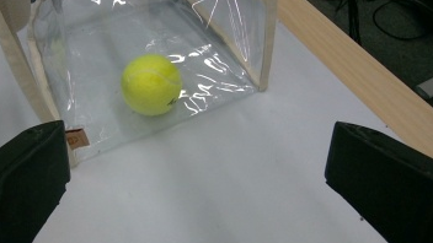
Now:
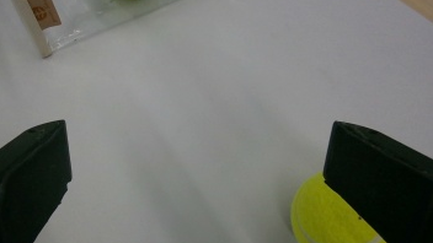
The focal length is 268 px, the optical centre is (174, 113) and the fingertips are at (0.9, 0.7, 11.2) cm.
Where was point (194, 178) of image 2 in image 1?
out of view
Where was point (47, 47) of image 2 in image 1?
[74, 159]
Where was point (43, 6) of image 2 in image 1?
[76, 136]
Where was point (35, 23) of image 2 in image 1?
[67, 146]
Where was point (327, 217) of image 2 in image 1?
out of view
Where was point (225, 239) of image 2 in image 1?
out of view
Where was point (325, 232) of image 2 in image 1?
out of view
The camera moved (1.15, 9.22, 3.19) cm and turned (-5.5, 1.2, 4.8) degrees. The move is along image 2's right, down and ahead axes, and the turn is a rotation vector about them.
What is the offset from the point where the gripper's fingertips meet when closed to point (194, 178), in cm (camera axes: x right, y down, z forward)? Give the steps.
Same point in image 1: out of view, so can't triangulate
Depth ≈ 20.4 cm
Right of the camera = (x - centre x) × depth / focal length = (194 - 174) × 20.4 / 268 = 1.5 cm
Down from the camera = (y - centre y) × depth / focal length = (178 - 113) × 20.4 / 268 = 4.9 cm
From the fingertips = (right, down, depth) - fingertips = (1.5, 4.9, 20.4) - (0.9, 0.7, 11.2) = (0.6, 4.2, 9.2) cm
Would closing now pinch that exact spot? no
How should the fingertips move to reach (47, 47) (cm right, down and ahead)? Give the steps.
Same point in image 1: (74, 159)
Lens distortion: small
Without the rotation = (74, 159) rotated by (5.5, -1.2, -4.8) degrees = (72, 142)
Disparity in y = 142 - 47 = 95 px
Pixels from centre = 142 - 113 = 29 px
Depth = (focal length × move down - pixels from centre × move ahead) / disparity = (268 × 9.22 - 29 × 3.19) / 95 = (2470.96 - 92.51) / 95 = 2378.45 / 95 = 25.0 cm
Right of the camera = (x - centre x) × depth / focal length = (47 - 174) × 25.0 / 268 = -11.8 cm
Down from the camera = (y - centre y) × depth / focal length = (47 - 113) × 25.0 / 268 = -6.2 cm
From the fingertips = (right, down, depth) - fingertips = (-11.8, -6.2, 25.0) - (0.9, 0.7, 11.2) = (-12.7, -6.9, 13.8) cm
Would closing now pinch that exact spot? no
